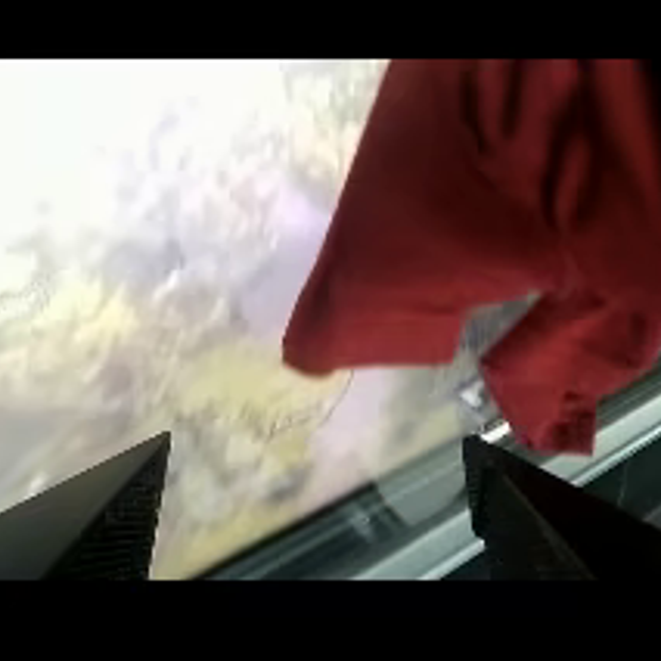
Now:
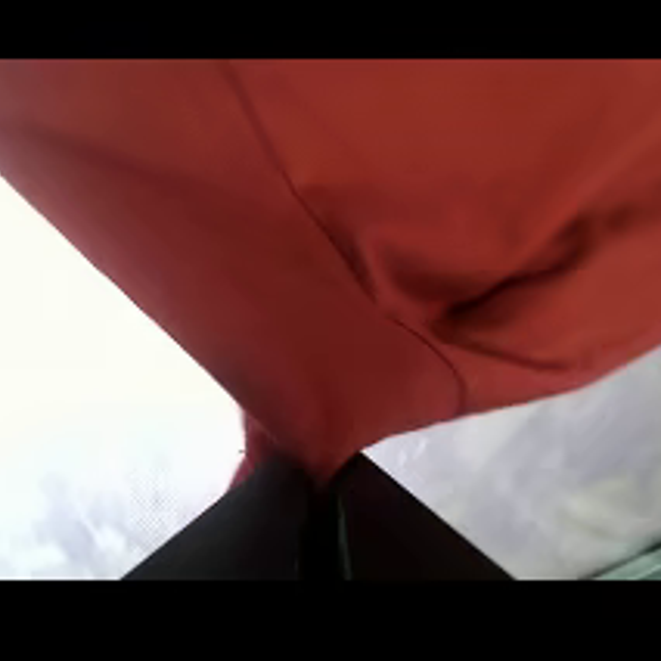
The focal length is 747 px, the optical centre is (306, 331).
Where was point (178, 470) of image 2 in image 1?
[12, 366]
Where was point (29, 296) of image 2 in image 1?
out of view
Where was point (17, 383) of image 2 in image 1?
out of view
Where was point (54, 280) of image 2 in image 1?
out of view
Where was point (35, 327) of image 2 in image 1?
out of view
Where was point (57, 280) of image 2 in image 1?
out of view
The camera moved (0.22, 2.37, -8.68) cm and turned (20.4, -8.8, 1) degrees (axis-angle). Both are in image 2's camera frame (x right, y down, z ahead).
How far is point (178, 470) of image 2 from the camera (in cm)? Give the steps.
In image 1: (12, 366)
Lens distortion: small
Corrected for the turn = (12, 366) rotated by (-20.4, 8.8, -1) degrees = (123, 645)
Parallax in y = 645 - 470 = 175 px
Pixels from centre = 645 - 331 = 314 px
Depth = (focal length · move down - pixels from centre · move ahead) / parallax = (747 · 2.37 - 314 · (-8.68)) / 175 = (1770.39 - (-2725.52)) / 175 = 4495.91 / 175 = 25.7 cm
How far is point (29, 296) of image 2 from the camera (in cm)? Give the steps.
In image 1: out of view, so can't triangulate
Estimated depth ≈ 21.8 cm
